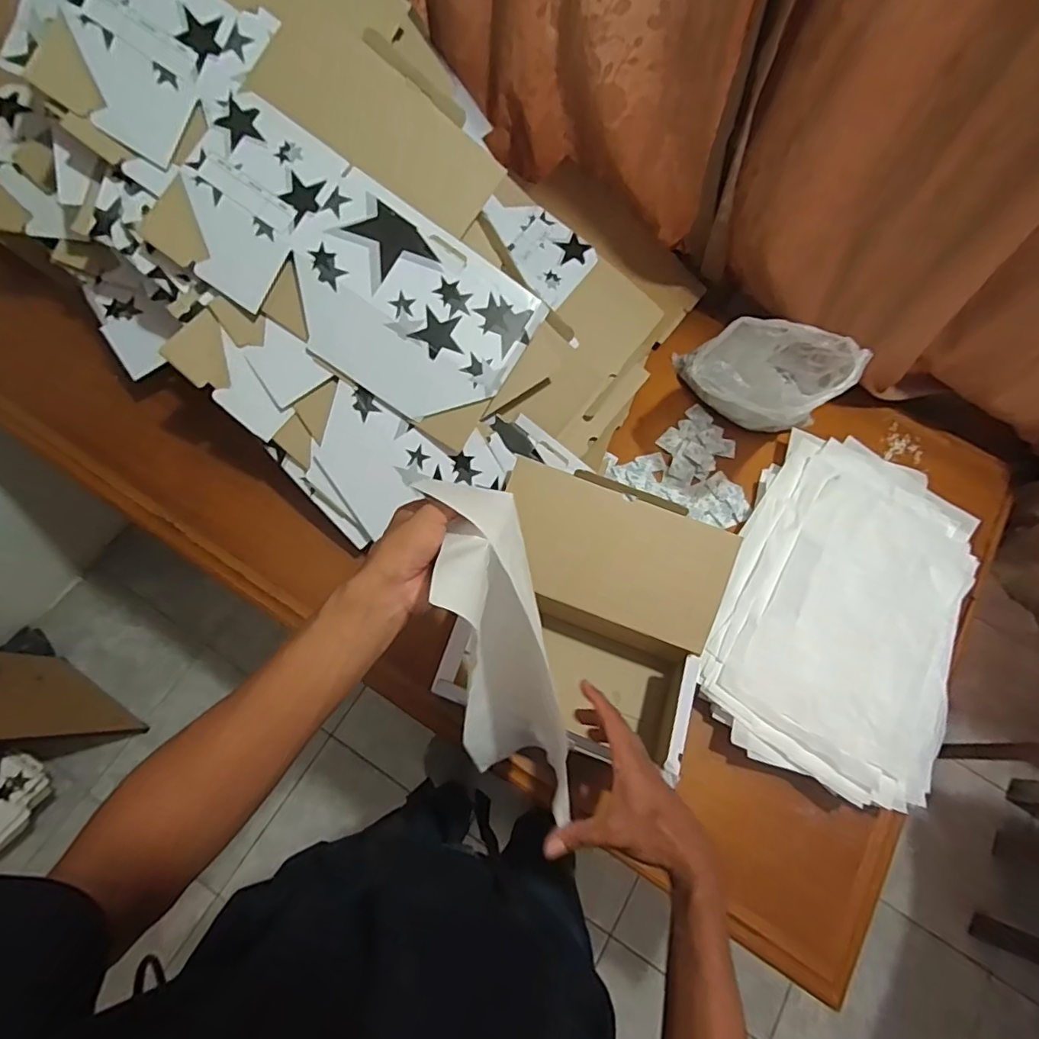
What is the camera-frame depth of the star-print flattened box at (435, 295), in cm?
64.5
